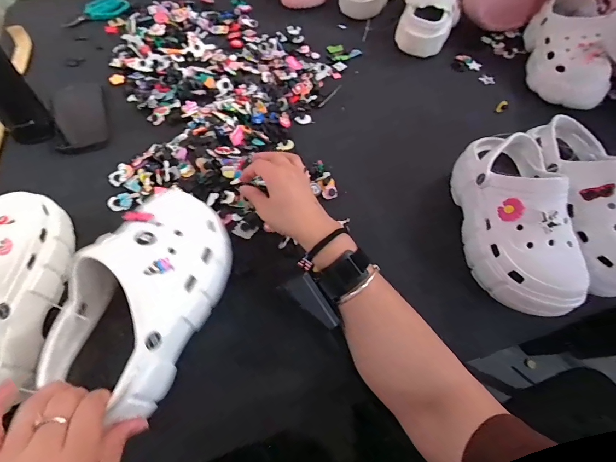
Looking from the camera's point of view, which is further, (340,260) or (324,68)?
(324,68)

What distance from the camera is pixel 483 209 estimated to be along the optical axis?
1.455 feet

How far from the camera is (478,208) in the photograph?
17.82 inches

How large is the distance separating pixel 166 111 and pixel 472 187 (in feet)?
1.657

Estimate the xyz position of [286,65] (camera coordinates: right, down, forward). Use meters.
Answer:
(-0.039, -0.307, 0.641)

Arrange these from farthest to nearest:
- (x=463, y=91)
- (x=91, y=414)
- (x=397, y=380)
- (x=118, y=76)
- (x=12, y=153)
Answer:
(x=463, y=91) → (x=118, y=76) → (x=12, y=153) → (x=397, y=380) → (x=91, y=414)

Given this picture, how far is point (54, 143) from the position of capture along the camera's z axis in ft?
1.821

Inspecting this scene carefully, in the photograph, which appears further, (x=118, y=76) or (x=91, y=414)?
(x=118, y=76)

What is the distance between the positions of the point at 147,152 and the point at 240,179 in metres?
0.184

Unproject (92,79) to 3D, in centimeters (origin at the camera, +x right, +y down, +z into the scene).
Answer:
(-39.4, -27.7, 63.2)

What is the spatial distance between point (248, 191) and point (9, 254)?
26.0 cm

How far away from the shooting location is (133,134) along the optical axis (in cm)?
57.3

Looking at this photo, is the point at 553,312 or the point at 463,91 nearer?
the point at 553,312

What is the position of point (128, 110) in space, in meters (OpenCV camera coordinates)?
(-0.310, -0.209, 0.599)

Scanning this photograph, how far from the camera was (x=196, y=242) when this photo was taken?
37.2cm

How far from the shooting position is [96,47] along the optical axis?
2.251ft

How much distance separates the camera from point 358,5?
0.741 m

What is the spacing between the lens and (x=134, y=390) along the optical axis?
0.297m

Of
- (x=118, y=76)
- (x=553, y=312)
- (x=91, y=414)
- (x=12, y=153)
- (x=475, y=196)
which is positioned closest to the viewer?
(x=91, y=414)

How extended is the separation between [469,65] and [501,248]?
47.6 centimetres

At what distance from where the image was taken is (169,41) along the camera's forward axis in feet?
2.239

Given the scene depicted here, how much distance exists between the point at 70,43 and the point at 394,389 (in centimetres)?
85.2

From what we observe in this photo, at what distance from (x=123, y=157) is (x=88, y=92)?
180 millimetres
